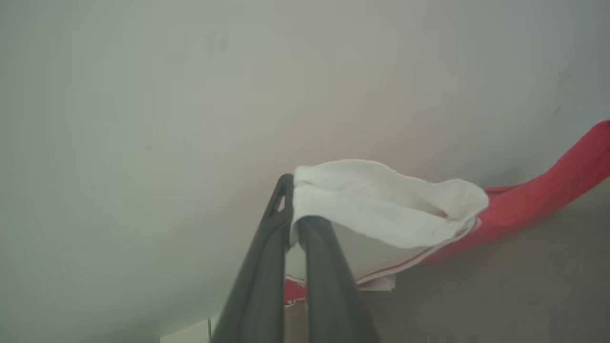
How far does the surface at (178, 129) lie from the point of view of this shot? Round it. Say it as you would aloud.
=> twenty-six centimetres
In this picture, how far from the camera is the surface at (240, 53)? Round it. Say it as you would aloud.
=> twenty-four centimetres
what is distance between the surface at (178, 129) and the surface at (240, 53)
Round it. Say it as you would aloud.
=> eleven centimetres
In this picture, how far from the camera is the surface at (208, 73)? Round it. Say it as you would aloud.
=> twenty-four centimetres
